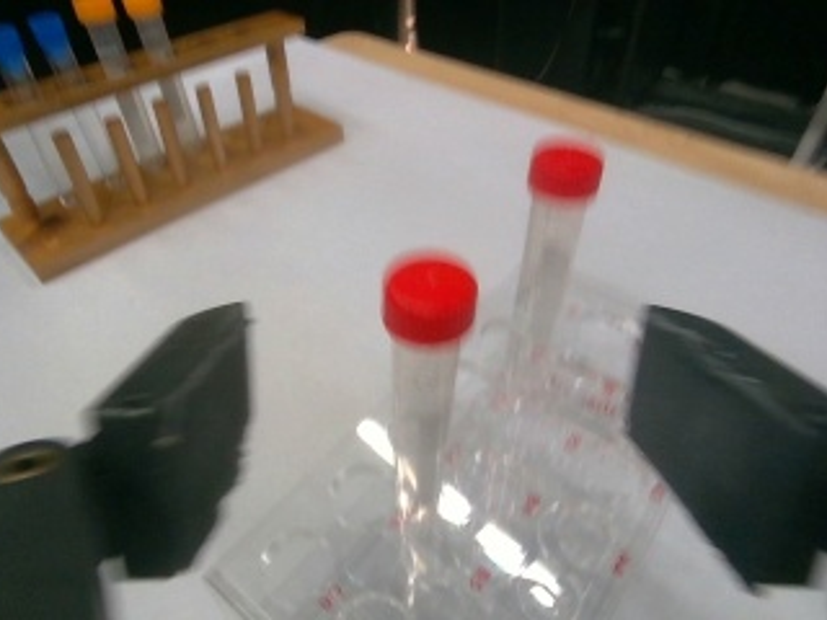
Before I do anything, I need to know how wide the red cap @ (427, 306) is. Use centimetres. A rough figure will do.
2 centimetres

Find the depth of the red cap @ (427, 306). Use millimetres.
117 millimetres

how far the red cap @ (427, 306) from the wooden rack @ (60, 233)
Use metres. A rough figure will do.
0.31 metres

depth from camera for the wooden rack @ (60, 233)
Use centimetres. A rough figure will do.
34 centimetres

